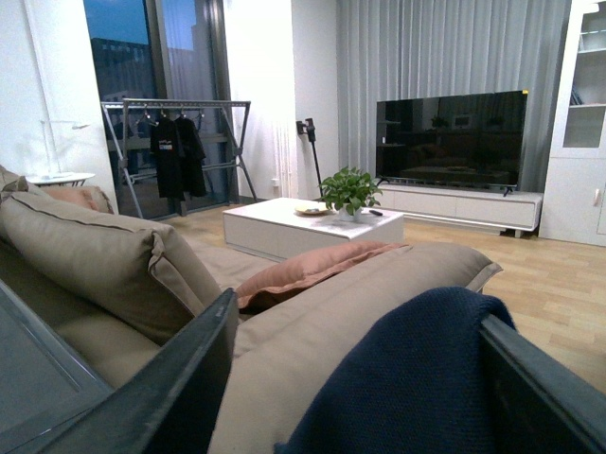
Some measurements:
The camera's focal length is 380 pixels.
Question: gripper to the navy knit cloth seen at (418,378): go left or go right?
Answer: Right

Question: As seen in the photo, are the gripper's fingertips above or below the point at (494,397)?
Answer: Above

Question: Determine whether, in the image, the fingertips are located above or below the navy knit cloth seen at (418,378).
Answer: Above

